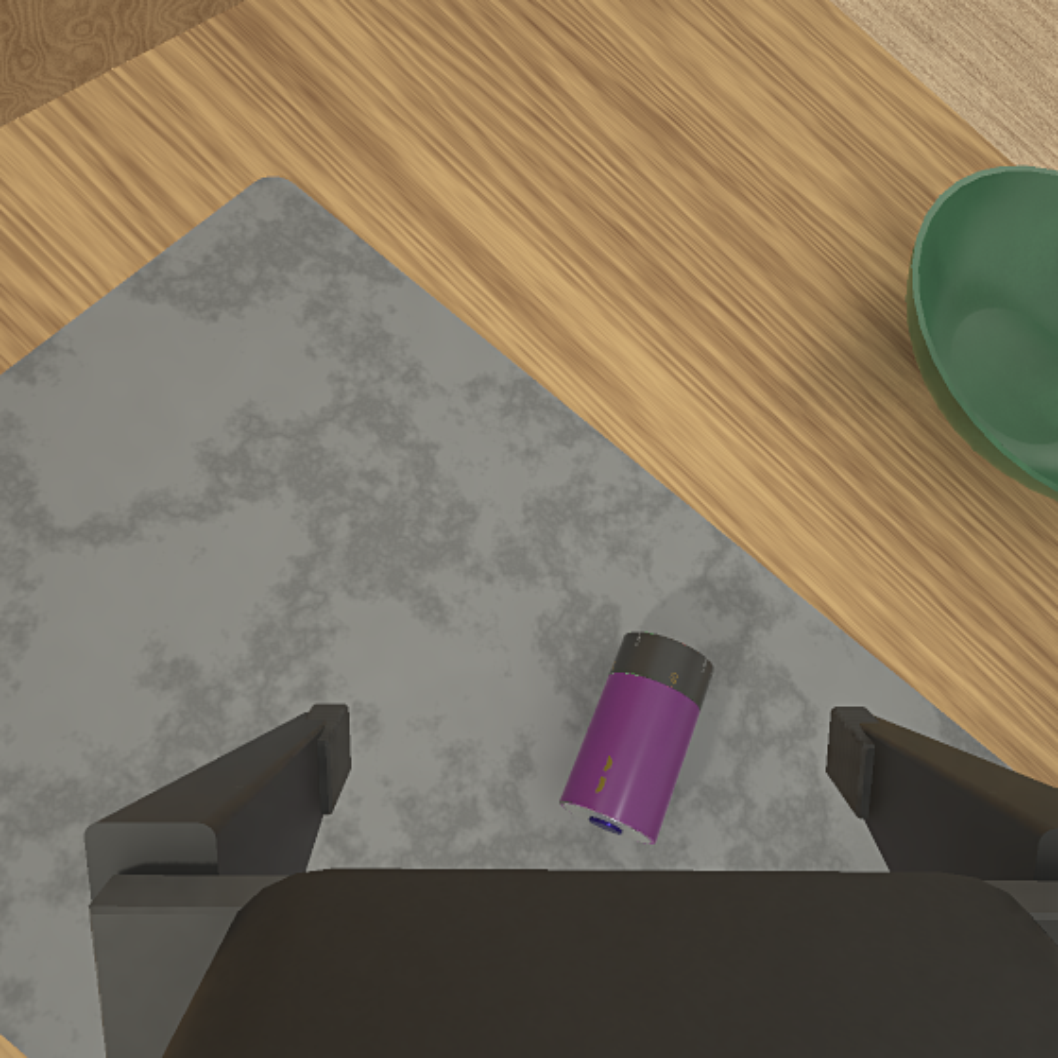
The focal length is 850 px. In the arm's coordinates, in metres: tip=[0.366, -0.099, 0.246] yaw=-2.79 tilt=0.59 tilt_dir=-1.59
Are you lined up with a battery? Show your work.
Battery: at (639, 735)
Where the gripper would land: (454, 779)
Offset right in the picture ≈ 0.054 m
Offset up in the picture ≈ 0.013 m
Picture right, in the arm's axes = (cos(yaw), sin(yaw)) = (cos(-2.79), sin(-2.79)) = (-0.939, -0.344)
Picture up, in the arm's axes = (-sin(yaw), cos(yaw)) = (0.344, -0.939)
Move = offset right · picture right + offset up · picture up = 0.054 · (-0.939, -0.344) + 0.013 · (0.344, -0.939) = (-0.046, -0.031) m
Goal = tip + move = (0.366, -0.099) + (-0.046, -0.031) = (0.320, -0.130) m
Length of the move = √((-0.046)² + (-0.031)²) = 0.055 m
Lined up (within 0.02 m)? 0.055 ≥ 0.02, so no
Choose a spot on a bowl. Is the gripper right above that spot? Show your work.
Bowl: at (992, 318)
Where the gripper would land: (454, 779)
Offset right in the picture ≈ 0.253 m
Offset up in the picture ≈ 0.215 m
Picture right, in the arm's axes = (cos(yaw), sin(yaw)) = (cos(-2.79), sin(-2.79)) = (-0.939, -0.344)
Picture up, in the arm's axes = (-sin(yaw), cos(yaw)) = (0.344, -0.939)
Move = offset right · picture right + offset up · picture up = 0.253 · (-0.939, -0.344) + 0.215 · (0.344, -0.939) = (-0.164, -0.289) m
Goal = tip + move = (0.366, -0.099) + (-0.164, -0.289) = (0.202, -0.388) m
Length of the move = √((-0.164)² + (-0.289)²) = 0.332 m
Lined up (within 0.02 m)? 0.332 ≥ 0.02, so no
